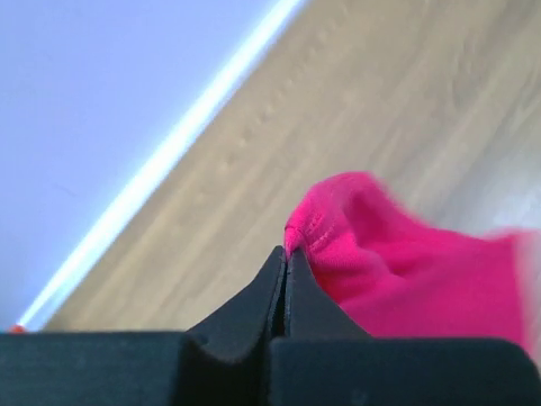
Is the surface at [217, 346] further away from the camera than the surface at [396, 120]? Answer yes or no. No.
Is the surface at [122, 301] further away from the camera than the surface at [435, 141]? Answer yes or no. Yes.
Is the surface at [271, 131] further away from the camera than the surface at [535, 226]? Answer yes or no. Yes.
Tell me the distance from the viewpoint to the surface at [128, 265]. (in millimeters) 526 millimetres.
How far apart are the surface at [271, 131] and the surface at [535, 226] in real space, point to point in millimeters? 290 millimetres.
